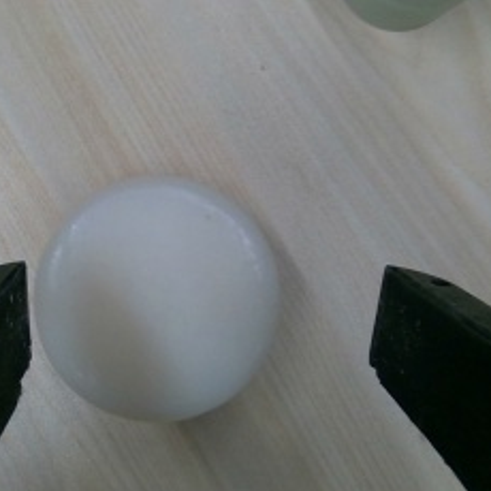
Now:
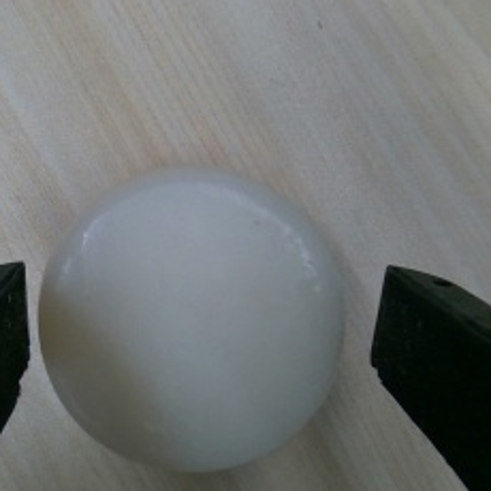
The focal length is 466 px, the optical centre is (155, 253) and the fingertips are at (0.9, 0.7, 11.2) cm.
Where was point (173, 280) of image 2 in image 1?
[144, 263]
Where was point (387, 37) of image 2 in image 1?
[316, 77]
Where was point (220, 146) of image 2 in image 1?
[184, 163]
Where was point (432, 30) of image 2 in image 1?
[351, 73]
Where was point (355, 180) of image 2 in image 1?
[294, 191]
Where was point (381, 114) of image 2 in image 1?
[314, 138]
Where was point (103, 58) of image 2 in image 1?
[88, 93]
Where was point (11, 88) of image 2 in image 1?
[11, 116]
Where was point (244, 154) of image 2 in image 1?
[203, 170]
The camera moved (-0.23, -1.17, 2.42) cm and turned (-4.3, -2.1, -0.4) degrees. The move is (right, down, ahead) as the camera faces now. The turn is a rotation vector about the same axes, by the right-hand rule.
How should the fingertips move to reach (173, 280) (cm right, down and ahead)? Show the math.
Match in image 1: (144, 263)
Lens distortion: small
Corrected for the turn = (144, 263) rotated by (4.3, 2.1, 0.4) degrees = (161, 228)
Shift in y = 228 - 280 = -52 px
Pixels from centre = 228 - 253 = -25 px
Depth = (focal length × move down - pixels from centre × move ahead) / shift = (466 × (-1.17) - (-25) × 2.42) / (-52) = (-545.22 - (-60.5)) / (-52) = -484.72 / (-52) = 9.3 cm
Right of the camera = (x - centre x) × depth / focal length = (173 - 155) × 9.3 / 466 = 0.4 cm
Down from the camera = (y - centre y) × depth / focal length = (280 - 253) × 9.3 / 466 = 0.5 cm
From the fingertips = (right, down, depth) - fingertips = (0.4, 0.5, 9.3) - (0.9, 0.7, 11.2) = (-0.5, -0.2, -1.9) cm
If I closed now, would that point be between the fingertips? yes
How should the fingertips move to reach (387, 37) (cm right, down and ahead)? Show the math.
Match in image 1: (316, 77)
Lens distortion: small
Corrected for the turn = (316, 77) rotated by (4.3, 2.1, 0.4) degrees = (342, 34)
Shift in x = 342 - 387 = -45 px
Pixels from centre = 342 - 155 = 187 px
Depth = (focal length × move right - pixels from centre × move ahead) / shift = (466 × (-0.23) - 187 × 2.42) / (-45) = (-107.18 - 452.54) / (-45) = -559.72 / (-45) = 12.4 cm
Right of the camera = (x - centre x) × depth / focal length = (387 - 155) × 12.4 / 466 = 6.2 cm
Down from the camera = (y - centre y) × depth / focal length = (37 - 253) × 12.4 / 466 = -5.7 cm
From the fingertips = (right, down, depth) - fingertips = (6.2, -5.7, 12.4) - (0.9, 0.7, 11.2) = (5.3, -6.4, 1.2) cm
If I closed now, would that point be between the fingertips? no
